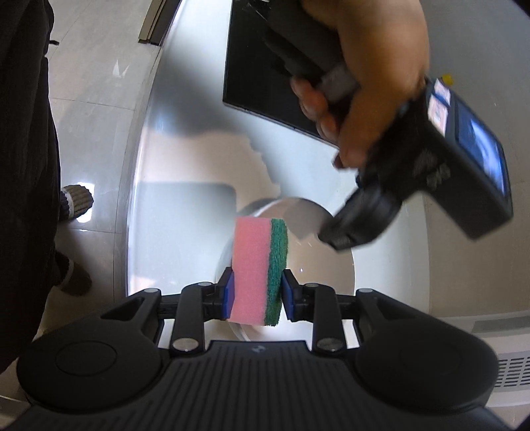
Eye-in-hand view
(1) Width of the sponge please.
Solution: 2.7 cm
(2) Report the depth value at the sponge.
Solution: 13.4 cm
